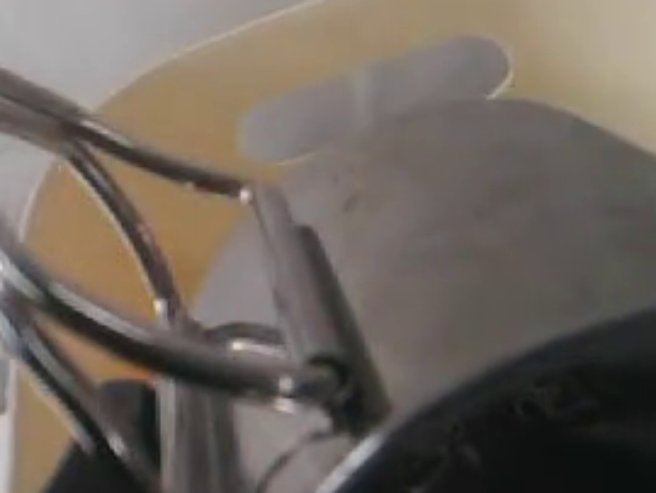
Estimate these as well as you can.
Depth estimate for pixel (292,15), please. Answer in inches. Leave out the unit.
11.8

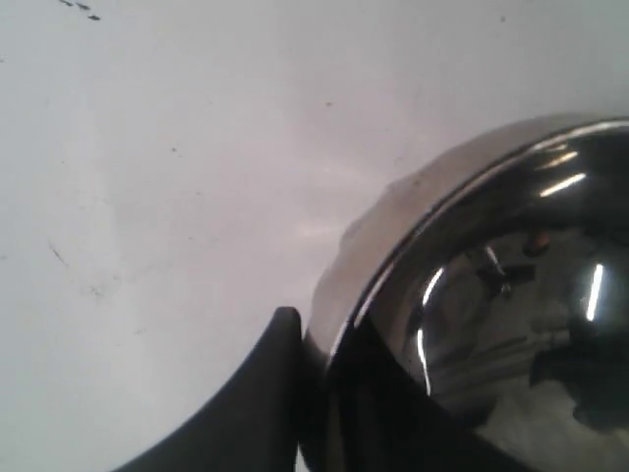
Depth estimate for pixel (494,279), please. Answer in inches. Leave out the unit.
5.0

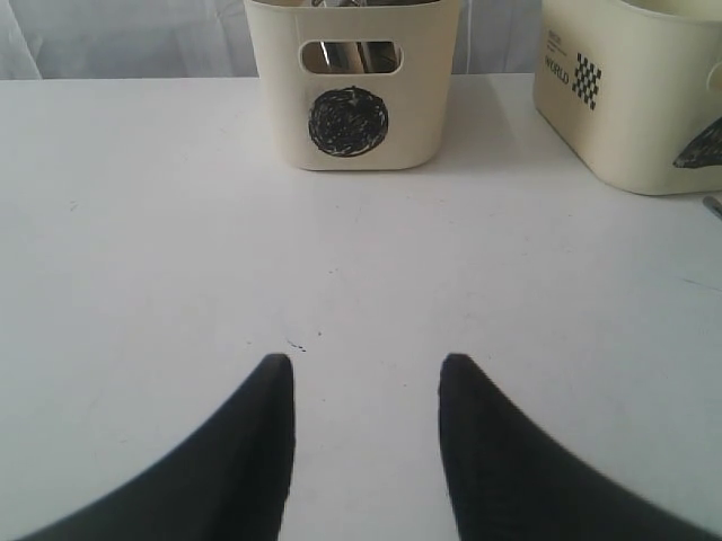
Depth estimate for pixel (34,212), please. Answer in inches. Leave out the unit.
18.1

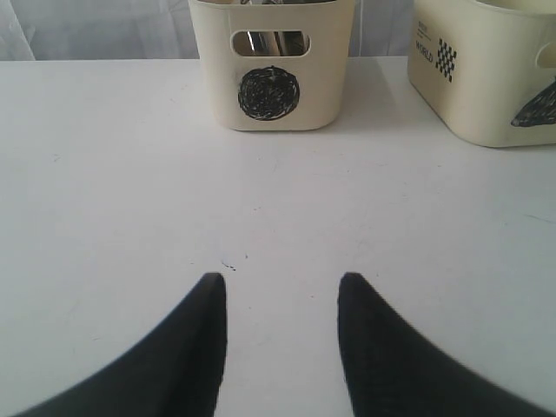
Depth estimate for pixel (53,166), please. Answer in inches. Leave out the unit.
17.8

